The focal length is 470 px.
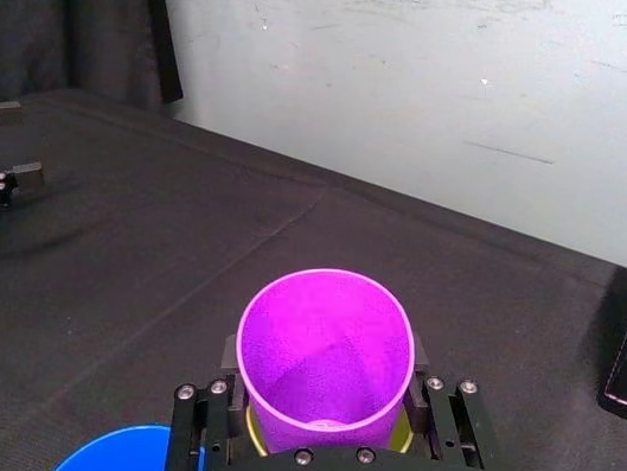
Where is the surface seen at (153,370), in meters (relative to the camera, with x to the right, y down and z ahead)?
(-0.101, 0.085, 0.289)

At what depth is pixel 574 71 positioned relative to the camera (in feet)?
1.826

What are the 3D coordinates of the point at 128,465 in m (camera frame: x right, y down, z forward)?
(-0.071, 0.088, 0.175)

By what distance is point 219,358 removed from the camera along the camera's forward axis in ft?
0.977

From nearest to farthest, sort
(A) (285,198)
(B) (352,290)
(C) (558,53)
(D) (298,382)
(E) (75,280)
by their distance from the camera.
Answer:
(B) (352,290), (D) (298,382), (E) (75,280), (A) (285,198), (C) (558,53)

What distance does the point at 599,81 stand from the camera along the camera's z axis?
546 millimetres

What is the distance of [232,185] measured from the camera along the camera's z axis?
0.484 metres

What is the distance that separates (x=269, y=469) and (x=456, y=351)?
0.212 m

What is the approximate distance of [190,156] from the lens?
21.46 inches

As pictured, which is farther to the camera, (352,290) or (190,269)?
(190,269)

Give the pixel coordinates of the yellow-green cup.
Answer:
(397, 437)

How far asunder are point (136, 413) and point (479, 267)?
0.876 feet

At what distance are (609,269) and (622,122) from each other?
273 mm

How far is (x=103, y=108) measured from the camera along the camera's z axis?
0.683 m

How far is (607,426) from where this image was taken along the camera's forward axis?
0.855 ft

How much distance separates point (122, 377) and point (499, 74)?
22.34 inches

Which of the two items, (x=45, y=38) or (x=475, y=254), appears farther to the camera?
(x=45, y=38)

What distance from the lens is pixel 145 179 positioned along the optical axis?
495mm
